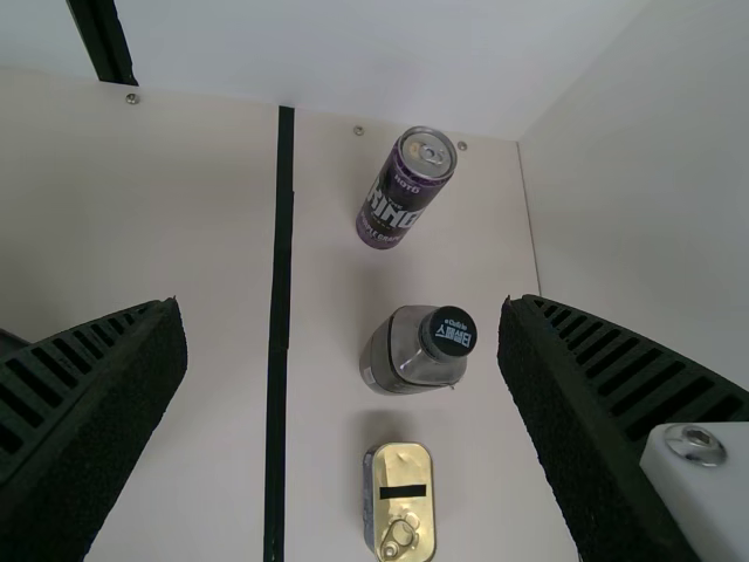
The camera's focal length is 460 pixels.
To move the view from the bottle at (419, 348) over to the black strip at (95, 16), should the frame pan right or left?
A: left B: right
A
Is the pixel column number of the black strip lower than that of the image's centre column?
A: no B: yes
B
In pixel coordinates with the origin at the top-left and y increasing downward, which has the smaller y value: the bottle at (419, 348) or the black strip?
A: the bottle B: the black strip
B
For a loop over y counting down from height-1 in top-left-origin pixel coordinates, which is reached first, the black strip or the bottle at (419, 348)?
A: the bottle B: the black strip
A
